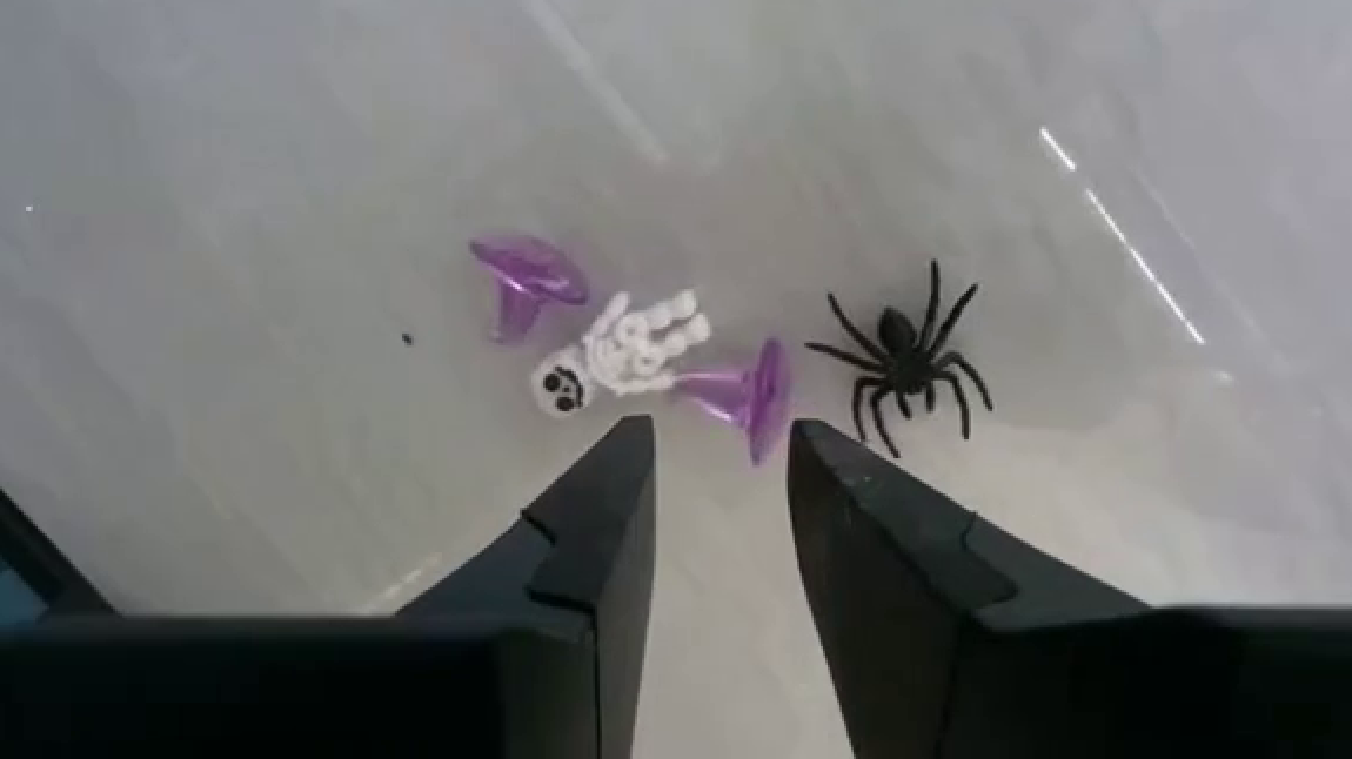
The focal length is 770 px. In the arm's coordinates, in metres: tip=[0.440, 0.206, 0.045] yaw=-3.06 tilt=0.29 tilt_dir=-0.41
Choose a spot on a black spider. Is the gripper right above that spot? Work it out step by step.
Black spider: at (911, 363)
Going straight down, the gripper lands at: (773, 385)
Gap right in the image ≈ 0.026 m
Gap up in the image ≈ 0.006 m
Image right, in the arm's axes = (cos(yaw), sin(yaw)) = (cos(-3.06), sin(-3.06)) = (-0.997, -0.082)
Image up, in the arm's axes = (-sin(yaw), cos(yaw)) = (0.082, -0.997)
Move = gap right * image right + gap up * image up = 0.026 * (-0.997, -0.082) + 0.006 * (0.082, -0.997) = (-0.025, -0.008) m
Goal = tip + move = (0.440, 0.206) + (-0.025, -0.008) = (0.415, 0.198) m
Length of the move = sqrt((-0.025)^2 + (-0.008)^2) = 0.026 m
Lined up (within 0.02 m)? 0.026 >= 0.02, so no
